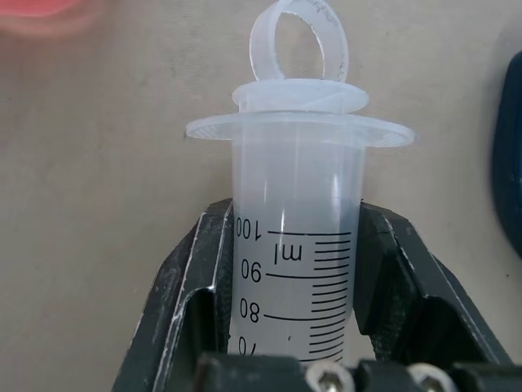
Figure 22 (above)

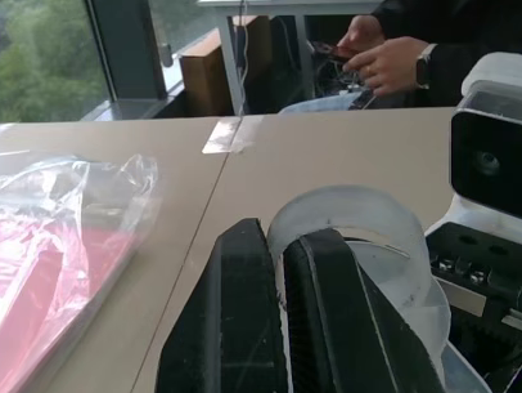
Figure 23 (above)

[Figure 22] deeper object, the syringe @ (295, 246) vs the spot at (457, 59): the spot at (457, 59)
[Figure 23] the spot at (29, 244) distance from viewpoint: 41 cm
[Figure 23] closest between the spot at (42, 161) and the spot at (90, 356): the spot at (90, 356)
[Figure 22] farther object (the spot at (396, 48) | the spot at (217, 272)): the spot at (396, 48)
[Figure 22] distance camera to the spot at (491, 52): 13 cm
